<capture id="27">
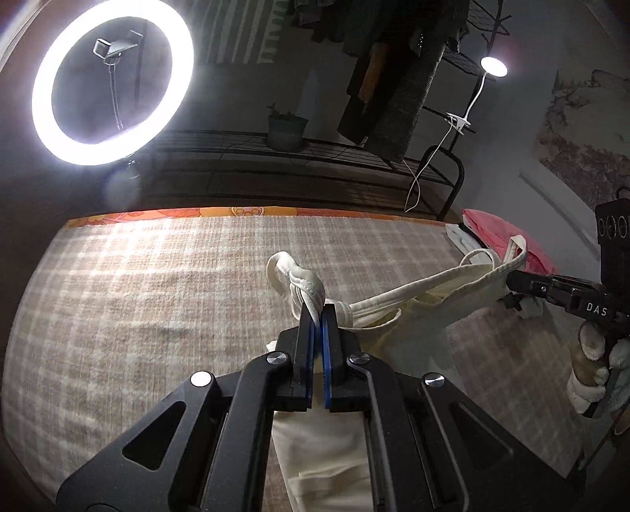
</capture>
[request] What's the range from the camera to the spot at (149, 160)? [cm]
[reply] 93.0
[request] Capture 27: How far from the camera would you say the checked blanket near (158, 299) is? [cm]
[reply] 22.8
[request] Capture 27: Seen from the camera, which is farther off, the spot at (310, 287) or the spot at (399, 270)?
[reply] spot at (399, 270)
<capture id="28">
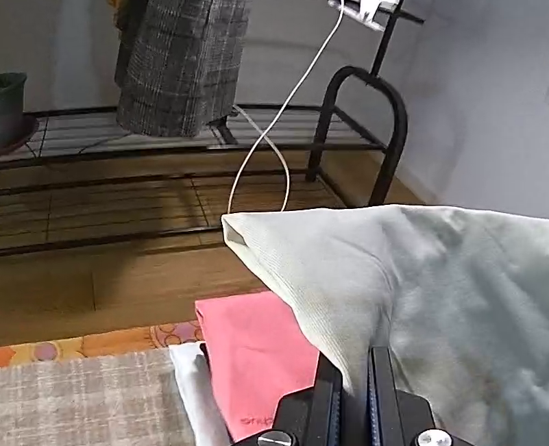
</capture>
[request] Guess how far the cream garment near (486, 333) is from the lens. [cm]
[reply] 14.7
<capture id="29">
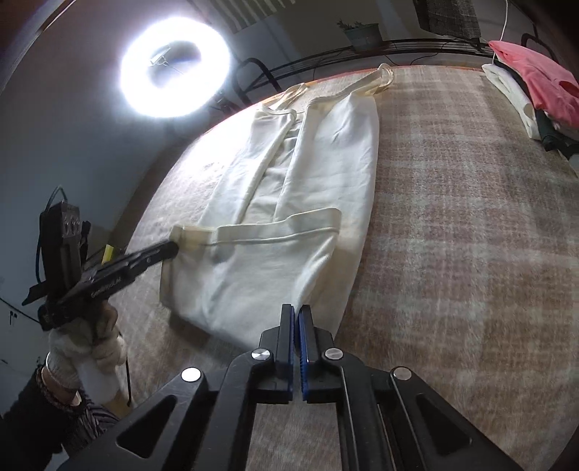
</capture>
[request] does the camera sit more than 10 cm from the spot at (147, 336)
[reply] yes
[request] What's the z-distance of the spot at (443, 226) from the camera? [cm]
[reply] 12.5
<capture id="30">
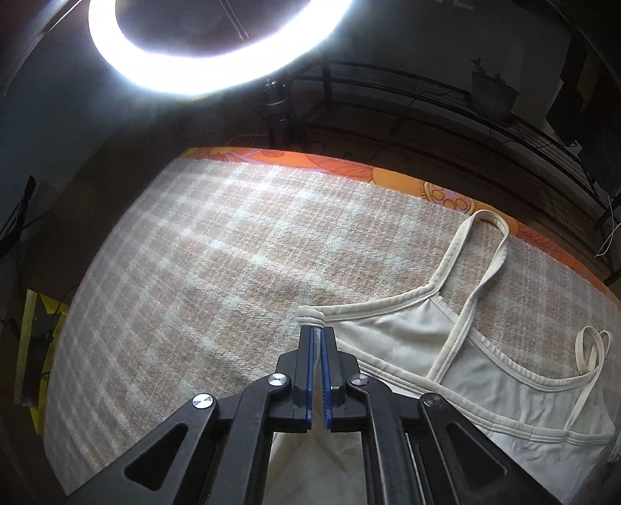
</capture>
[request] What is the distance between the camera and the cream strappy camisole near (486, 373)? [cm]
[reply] 12.2
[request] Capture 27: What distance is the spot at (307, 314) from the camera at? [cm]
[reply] 11.0
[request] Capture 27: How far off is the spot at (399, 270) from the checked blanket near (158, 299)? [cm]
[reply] 32.8
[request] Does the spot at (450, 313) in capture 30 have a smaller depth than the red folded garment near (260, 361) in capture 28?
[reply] yes
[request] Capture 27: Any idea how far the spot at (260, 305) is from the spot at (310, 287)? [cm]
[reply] 15.1
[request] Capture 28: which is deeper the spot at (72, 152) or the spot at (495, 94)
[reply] spot at (495, 94)
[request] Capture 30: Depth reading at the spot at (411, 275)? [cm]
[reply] 16.7
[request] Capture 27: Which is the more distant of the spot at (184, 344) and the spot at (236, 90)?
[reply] spot at (236, 90)
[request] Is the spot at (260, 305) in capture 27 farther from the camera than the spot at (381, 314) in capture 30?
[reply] yes
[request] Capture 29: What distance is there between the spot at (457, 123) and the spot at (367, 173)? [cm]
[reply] 12.8
